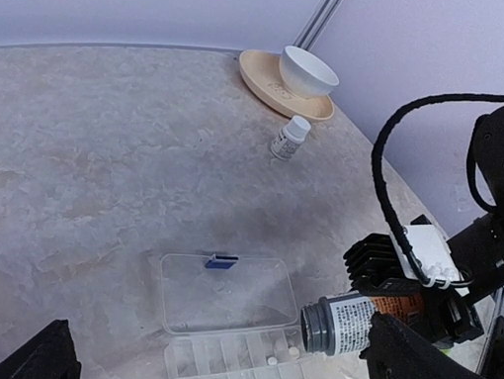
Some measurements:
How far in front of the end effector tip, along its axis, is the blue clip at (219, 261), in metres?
0.177
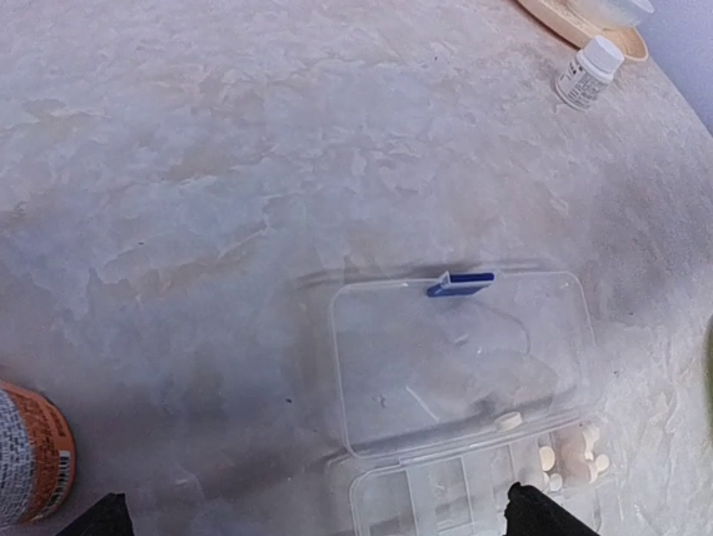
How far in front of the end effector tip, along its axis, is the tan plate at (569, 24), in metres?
0.322
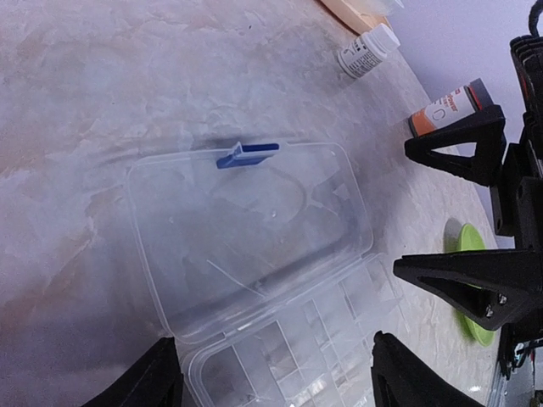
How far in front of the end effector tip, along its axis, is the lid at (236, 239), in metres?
0.050
